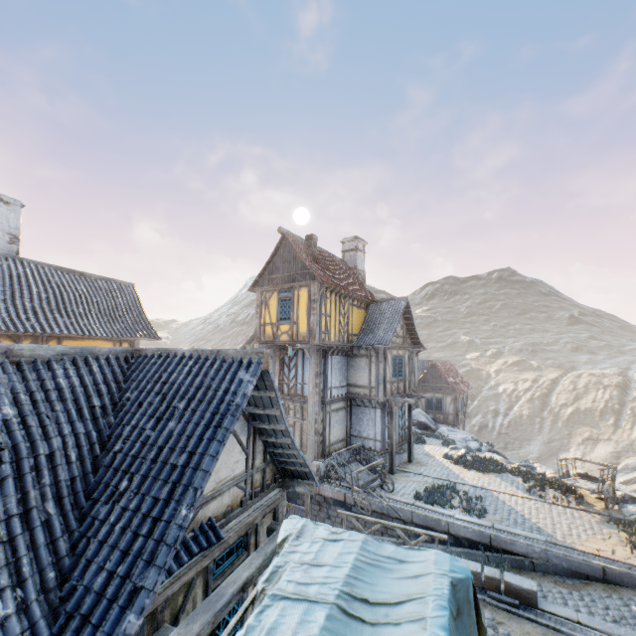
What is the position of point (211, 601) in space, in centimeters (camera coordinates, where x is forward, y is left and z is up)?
(428, 144, -382)

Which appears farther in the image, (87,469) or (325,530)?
(325,530)

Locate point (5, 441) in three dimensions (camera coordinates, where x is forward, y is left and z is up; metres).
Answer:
(3.95, 3.88, -1.53)

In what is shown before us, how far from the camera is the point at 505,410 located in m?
53.5

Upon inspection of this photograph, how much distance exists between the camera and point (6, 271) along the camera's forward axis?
1202 centimetres

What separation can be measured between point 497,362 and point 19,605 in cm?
8287

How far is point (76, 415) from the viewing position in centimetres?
479

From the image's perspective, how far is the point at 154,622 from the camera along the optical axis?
12.8ft

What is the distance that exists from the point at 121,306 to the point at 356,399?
13556 mm

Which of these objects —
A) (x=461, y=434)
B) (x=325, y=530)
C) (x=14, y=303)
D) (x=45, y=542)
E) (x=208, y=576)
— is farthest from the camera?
(x=461, y=434)

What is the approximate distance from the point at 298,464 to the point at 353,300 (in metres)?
12.7

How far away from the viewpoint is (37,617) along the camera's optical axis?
10.3 feet

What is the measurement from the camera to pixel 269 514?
254 inches

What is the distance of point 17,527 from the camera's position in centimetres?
353

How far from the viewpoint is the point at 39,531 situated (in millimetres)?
3646

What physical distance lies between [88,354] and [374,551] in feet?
19.9

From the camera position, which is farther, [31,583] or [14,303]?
[14,303]

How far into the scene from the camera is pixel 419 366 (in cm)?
3459

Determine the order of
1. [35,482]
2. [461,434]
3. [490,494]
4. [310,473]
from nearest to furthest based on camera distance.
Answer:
[35,482] < [310,473] < [490,494] < [461,434]

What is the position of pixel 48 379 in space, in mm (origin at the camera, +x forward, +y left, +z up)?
(4852, 4116, -932)

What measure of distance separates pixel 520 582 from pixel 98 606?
10026 mm

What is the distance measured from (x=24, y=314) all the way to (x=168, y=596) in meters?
11.9

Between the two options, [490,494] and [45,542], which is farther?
[490,494]
